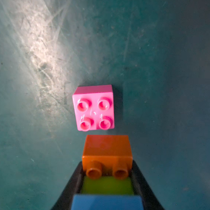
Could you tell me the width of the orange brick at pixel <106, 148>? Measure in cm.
roughly 3.1 centimeters
